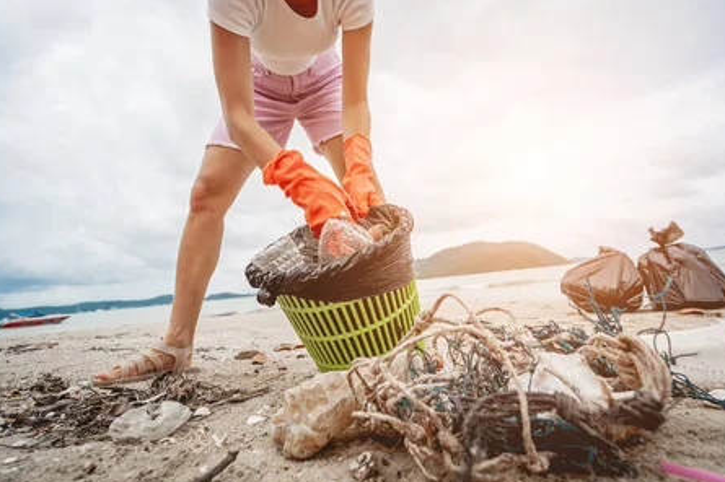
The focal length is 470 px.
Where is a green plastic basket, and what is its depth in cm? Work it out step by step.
Location: (352, 324)
Opposite edges: (297, 334), (417, 313)
Span in pixels = √((417 - 297)² + (334 - 313)²) = 122 px
True span ≈ 22.1 cm
Depth = focal length · true span / span in pixels = 470 · 22.1 / 122 = 85.1 cm
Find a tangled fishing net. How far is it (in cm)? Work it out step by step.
Location: (500, 399)
Opposite edges: (351, 386), (667, 403)
Span in pixels = √((667 - 351)² + (403 - 386)²) = 316 px
True span ≈ 35.2 cm
Depth = focal length · true span / span in pixels = 470 · 35.2 / 316 = 52.4 cm
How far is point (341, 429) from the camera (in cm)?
61.5
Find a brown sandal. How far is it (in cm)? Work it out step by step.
Location: (150, 362)
Opposite edges: (93, 381), (191, 352)
Span in pixels = √((191 - 93)² + (381 - 352)²) = 102 px
True span ≈ 23.9 cm
Depth = focal length · true span / span in pixels = 470 · 23.9 / 102 = 110.1 cm
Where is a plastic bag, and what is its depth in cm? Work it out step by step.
Location: (339, 271)
Opposite edges: (250, 282), (411, 246)
Span in pixels = √((411 - 250)² + (282 - 246)²) = 165 px
True span ≈ 28.4 cm
Depth = focal length · true span / span in pixels = 470 · 28.4 / 165 = 80.9 cm
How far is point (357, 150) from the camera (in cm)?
110.6
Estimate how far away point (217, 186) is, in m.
1.190
